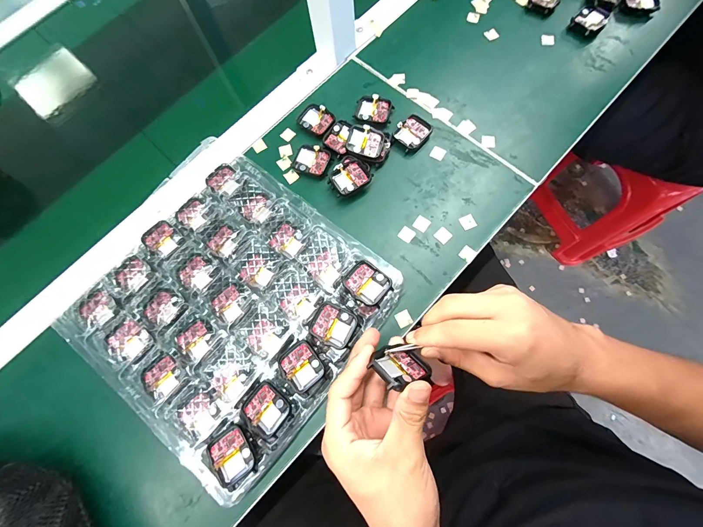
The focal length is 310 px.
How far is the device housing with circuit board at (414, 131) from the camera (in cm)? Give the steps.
Edge pixels: (429, 124), (405, 151)
Real size ≈ 4.5 cm
Size in pixels = sqrt((429 - 405)^2 + (151 - 124)^2) = 36 px
Distance from the camera = focal length * real size / size in pixels = 310 * 4.5 / 36 = 38.8 cm
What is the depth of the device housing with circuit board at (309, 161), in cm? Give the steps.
Edge pixels: (296, 153), (328, 165)
Real size ≈ 4.2 cm
Size in pixels = sqrt((328 - 296)^2 + (165 - 153)^2) = 34 px
Distance from the camera = focal length * real size / size in pixels = 310 * 4.2 / 34 = 38.3 cm
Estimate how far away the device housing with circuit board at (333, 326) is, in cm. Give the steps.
Edge pixels: (314, 316), (352, 336)
Real size ≈ 4.3 cm
Size in pixels = sqrt((352 - 314)^2 + (336 - 316)^2) = 43 px
Distance from the camera = focal length * real size / size in pixels = 310 * 4.3 / 43 = 31.0 cm
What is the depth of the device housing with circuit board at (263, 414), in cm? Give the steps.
Edge pixels: (281, 394), (252, 427)
Real size ≈ 4.2 cm
Size in pixels = sqrt((281 - 252)^2 + (427 - 394)^2) = 44 px
Distance from the camera = focal length * real size / size in pixels = 310 * 4.2 / 44 = 29.6 cm
